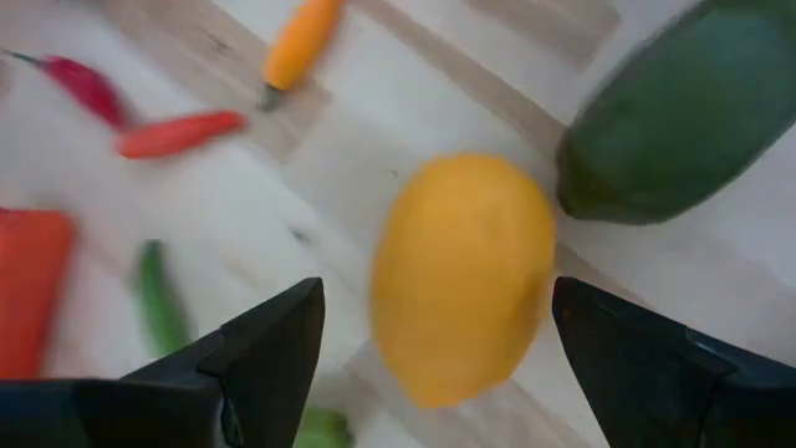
Operator: The green cucumber, left or right of the fingertips, and how much in mm? No need to be exact. Use signs: + is right.
Robot: 64
Operator: What lateral offset separates the yellow lemon from the gripper's fingertips in mm? No need to be exact. Positive means right.
Robot: 7
Operator: What's the vertical misalignment between the gripper heading and the yellow lemon, seen in the wrist cam in mm? No need to be exact. Use signs: + is up.
Robot: 3
Operator: The green cucumber — depth in mm? No need to be exact.
Robot: 104
Operator: How far must the end effector move forward until its tips are level with the yellow lemon in mm? No need to be exact.
Robot: 7
Operator: Should the arm shift up or down, in the image from its camera, to be aimed at the green cucumber?
Robot: up
